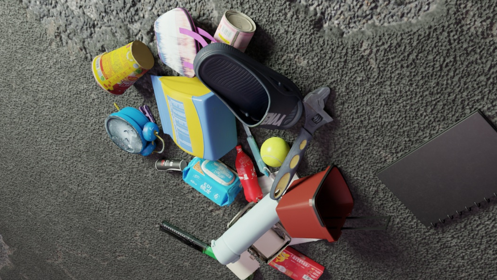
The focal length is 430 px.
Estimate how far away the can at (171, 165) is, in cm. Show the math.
Edges: (155, 164), (186, 166)
Physical size ≈ 8.2 cm
Apparent size = √((186 - 155)² + (166 - 164)²) = 31 px
Depth = focal length · physical size / apparent size = 430 · 8.2 / 31 = 113.7 cm
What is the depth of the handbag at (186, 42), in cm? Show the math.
Edges: (177, 7), (191, 77)
Physical size ≈ 13.9 cm
Apparent size = √((191 - 177)² + (77 - 7)²) = 71 px
Depth = focal length · physical size / apparent size = 430 · 13.9 / 71 = 84.2 cm
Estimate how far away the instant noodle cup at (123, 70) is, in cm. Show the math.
Edges: (95, 80), (153, 56)
Physical size ≈ 14.1 cm
Apparent size = √((153 - 95)² + (80 - 56)²) = 63 px
Depth = focal length · physical size / apparent size = 430 · 14.1 / 63 = 96.2 cm
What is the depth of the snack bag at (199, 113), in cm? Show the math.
Edges: (151, 75), (229, 151)
Physical size ≈ 24.6 cm
Apparent size = √((229 - 151)² + (151 - 75)²) = 109 px
Depth = focal length · physical size / apparent size = 430 · 24.6 / 109 = 97.0 cm
